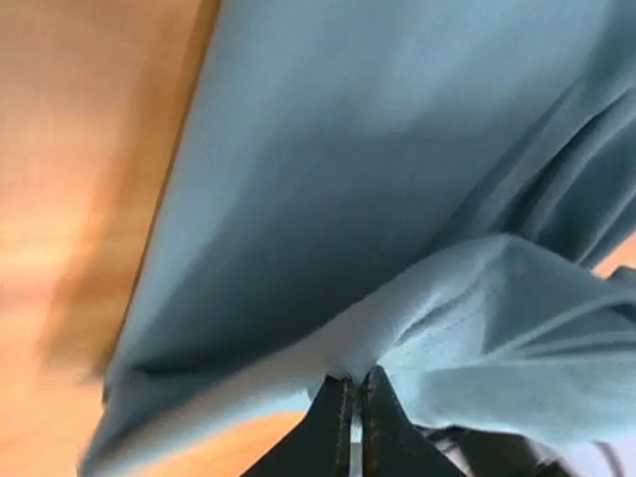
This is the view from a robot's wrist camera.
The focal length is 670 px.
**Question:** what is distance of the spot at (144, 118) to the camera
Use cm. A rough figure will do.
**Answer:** The spot at (144, 118) is at a depth of 14 centimetres.

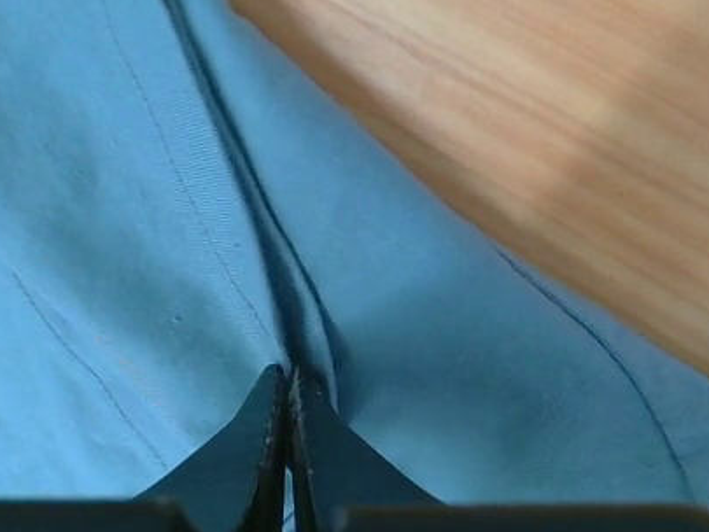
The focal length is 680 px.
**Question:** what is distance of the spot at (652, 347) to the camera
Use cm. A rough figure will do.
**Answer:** The spot at (652, 347) is at a depth of 12 centimetres.

